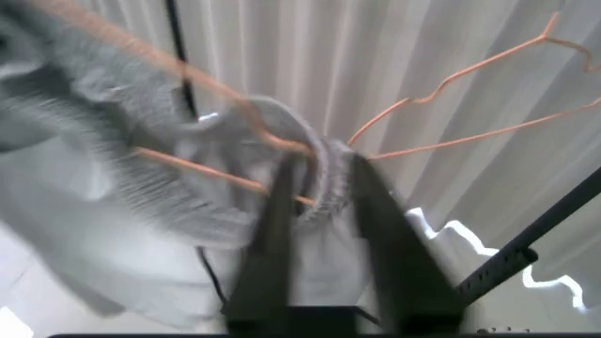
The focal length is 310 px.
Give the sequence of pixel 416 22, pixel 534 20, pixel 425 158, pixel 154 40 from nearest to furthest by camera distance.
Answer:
1. pixel 534 20
2. pixel 416 22
3. pixel 425 158
4. pixel 154 40

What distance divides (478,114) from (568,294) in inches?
33.96

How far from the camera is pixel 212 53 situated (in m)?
1.419

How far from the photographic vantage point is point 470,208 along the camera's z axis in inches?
47.38

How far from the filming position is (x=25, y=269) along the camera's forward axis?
1.102 metres

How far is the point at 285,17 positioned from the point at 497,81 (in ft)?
2.415

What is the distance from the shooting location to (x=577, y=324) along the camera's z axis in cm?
110.3

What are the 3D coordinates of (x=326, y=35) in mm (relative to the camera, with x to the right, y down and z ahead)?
(107, -471, 1073)

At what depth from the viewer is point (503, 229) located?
1.170 metres

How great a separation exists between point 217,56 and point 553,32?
4.027 ft

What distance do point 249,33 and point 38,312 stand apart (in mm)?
1242

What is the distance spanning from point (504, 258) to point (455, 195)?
0.744 m

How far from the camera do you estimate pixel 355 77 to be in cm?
111.7

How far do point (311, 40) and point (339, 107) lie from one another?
0.921 ft

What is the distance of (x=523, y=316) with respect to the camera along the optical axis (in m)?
1.110

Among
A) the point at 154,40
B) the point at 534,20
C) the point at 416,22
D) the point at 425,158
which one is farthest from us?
the point at 154,40

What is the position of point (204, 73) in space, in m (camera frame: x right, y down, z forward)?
(-0.458, -0.469, 1.507)

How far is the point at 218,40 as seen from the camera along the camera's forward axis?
4.430ft

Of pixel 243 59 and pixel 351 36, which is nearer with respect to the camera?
pixel 351 36

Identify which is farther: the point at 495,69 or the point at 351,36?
the point at 351,36

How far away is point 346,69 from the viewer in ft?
3.666

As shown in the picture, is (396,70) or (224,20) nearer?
(396,70)

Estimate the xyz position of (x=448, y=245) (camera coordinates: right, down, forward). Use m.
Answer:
(0.646, 0.330, 1.274)
